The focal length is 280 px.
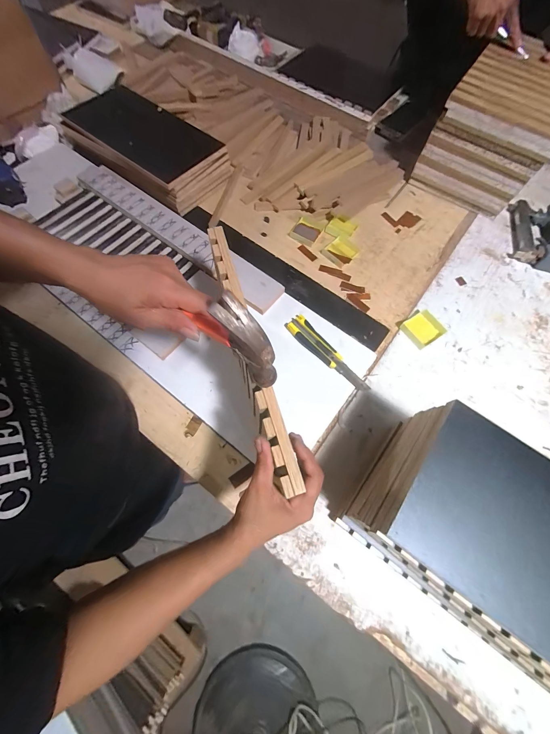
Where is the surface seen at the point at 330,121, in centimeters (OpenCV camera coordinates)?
(15.6, -69.0, 78.1)

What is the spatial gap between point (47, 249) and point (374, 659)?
63.21 inches

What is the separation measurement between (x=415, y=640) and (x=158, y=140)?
1.040 meters

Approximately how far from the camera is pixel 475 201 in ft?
2.238

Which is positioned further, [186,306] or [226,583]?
[226,583]

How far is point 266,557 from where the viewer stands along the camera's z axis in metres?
1.126

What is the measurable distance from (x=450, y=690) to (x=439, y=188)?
0.962 m

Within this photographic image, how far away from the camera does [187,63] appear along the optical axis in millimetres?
870

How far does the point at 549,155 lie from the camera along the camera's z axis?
543 millimetres

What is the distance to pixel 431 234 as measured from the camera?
686 mm

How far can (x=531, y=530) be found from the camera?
0.300 meters

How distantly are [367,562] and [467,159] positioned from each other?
85.1 cm

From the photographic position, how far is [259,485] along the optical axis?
289 millimetres

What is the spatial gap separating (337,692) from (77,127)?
1841 millimetres

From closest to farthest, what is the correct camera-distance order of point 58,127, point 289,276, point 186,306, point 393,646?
point 186,306
point 393,646
point 289,276
point 58,127

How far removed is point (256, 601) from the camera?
1.047 meters

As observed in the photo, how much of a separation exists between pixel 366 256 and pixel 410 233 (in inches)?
5.61

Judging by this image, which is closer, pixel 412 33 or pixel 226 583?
pixel 412 33

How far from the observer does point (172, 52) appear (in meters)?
0.860

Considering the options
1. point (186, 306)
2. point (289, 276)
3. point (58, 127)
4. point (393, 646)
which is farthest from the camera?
point (58, 127)

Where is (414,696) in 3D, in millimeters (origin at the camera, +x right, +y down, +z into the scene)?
(476, 1123, 949)

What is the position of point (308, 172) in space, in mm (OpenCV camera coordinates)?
(82, -479, 684)
